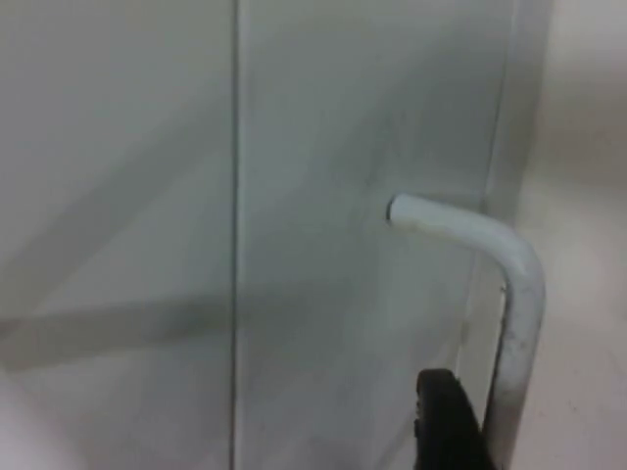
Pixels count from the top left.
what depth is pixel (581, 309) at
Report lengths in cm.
Roughly 14.2 cm
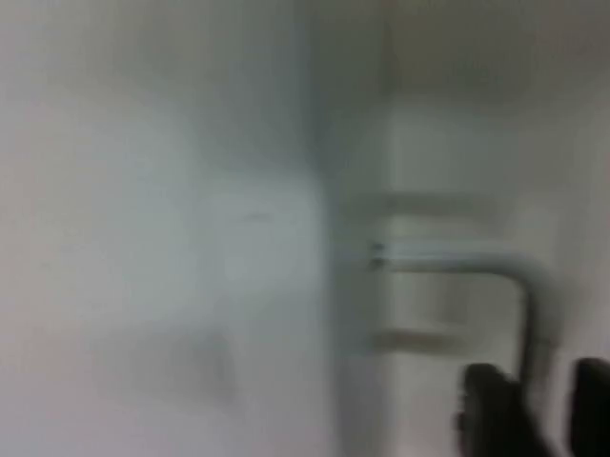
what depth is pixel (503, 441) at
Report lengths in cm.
Roughly 10.5 cm
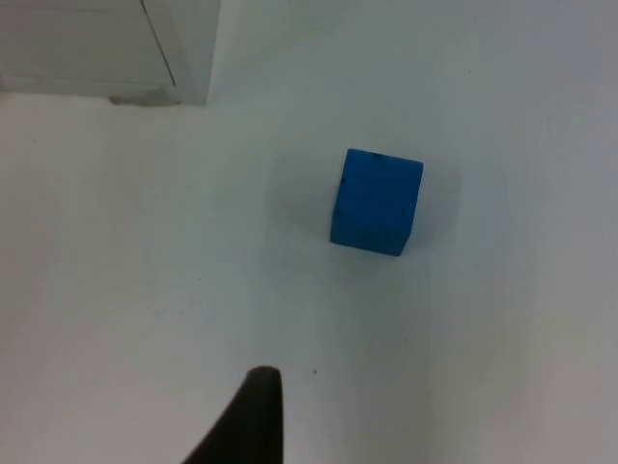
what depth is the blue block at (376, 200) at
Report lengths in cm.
Roughly 36.7 cm
